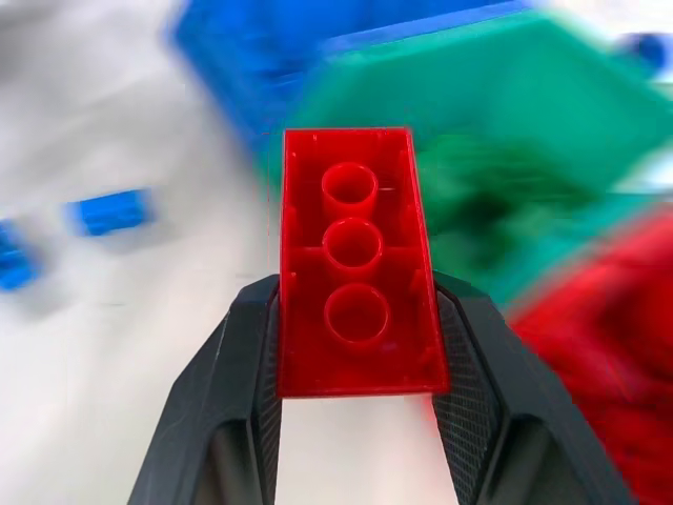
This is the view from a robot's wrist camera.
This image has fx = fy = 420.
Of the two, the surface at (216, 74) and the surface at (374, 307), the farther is the surface at (216, 74).
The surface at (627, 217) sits 5.4 inches from the camera.
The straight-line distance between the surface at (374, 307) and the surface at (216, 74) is 7.3 inches.
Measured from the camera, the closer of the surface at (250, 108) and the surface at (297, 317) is the surface at (297, 317).
